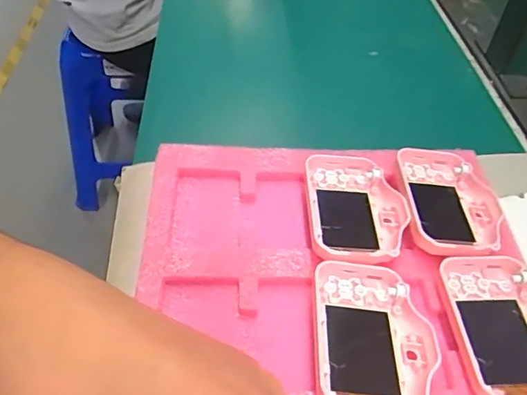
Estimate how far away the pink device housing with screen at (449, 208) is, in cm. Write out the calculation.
Edges: (448, 151), (448, 256)
True size ≈ 6.8 cm
Apparent size = 256 − 151 = 105 px
Focal length ≈ 500 px
Depth = focal length × true size ÷ apparent size = 500 × 6.8 ÷ 105 = 32.4 cm
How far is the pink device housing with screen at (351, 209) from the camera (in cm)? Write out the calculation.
Edges: (357, 156), (357, 263)
True size ≈ 6.8 cm
Apparent size = 263 − 156 = 107 px
Depth = focal length × true size ÷ apparent size = 500 × 6.8 ÷ 107 = 31.8 cm
